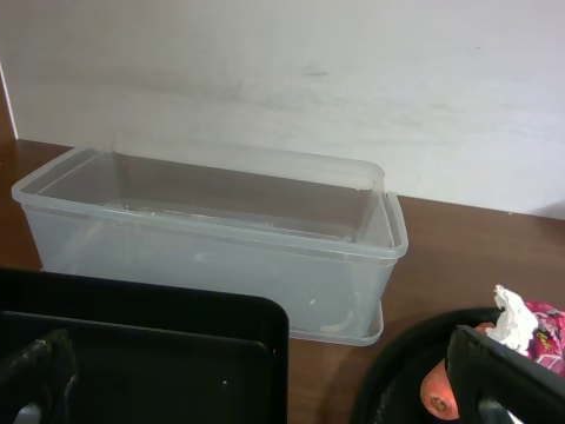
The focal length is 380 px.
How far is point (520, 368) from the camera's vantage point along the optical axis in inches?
2.87

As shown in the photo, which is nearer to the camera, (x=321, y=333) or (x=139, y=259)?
(x=139, y=259)

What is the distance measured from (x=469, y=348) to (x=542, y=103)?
1.888 ft

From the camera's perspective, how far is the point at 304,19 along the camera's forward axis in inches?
20.60

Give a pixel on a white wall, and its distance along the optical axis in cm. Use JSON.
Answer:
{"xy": [312, 81], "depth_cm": 56.0}

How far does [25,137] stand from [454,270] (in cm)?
72.9

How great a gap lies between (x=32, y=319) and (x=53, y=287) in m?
0.04

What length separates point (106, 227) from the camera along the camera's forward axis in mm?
286

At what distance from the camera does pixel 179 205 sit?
499 millimetres

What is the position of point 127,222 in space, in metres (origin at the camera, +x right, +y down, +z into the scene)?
(-0.116, 0.007, 0.281)

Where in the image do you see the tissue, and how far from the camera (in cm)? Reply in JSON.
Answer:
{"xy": [514, 320], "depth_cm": 30.8}

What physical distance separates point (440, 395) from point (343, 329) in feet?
0.29

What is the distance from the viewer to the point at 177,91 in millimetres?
592

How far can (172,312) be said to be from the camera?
1.015 feet

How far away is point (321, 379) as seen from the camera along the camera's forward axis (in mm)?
297

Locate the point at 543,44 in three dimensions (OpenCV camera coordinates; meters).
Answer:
(0.335, -0.216, 0.503)

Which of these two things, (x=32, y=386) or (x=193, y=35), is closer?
(x=32, y=386)

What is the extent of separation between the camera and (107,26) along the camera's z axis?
1.830 feet

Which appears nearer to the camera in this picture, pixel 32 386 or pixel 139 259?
pixel 32 386
